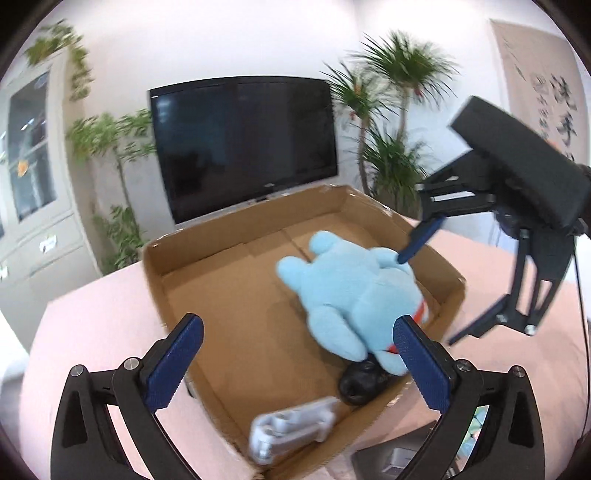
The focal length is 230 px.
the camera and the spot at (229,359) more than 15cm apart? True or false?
True
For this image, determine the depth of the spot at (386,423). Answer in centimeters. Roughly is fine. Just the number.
22
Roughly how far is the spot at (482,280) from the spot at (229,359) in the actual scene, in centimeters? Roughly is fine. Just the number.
58
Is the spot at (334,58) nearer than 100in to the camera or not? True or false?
True
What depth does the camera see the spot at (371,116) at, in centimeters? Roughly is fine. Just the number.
132
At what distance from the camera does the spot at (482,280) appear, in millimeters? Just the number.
420
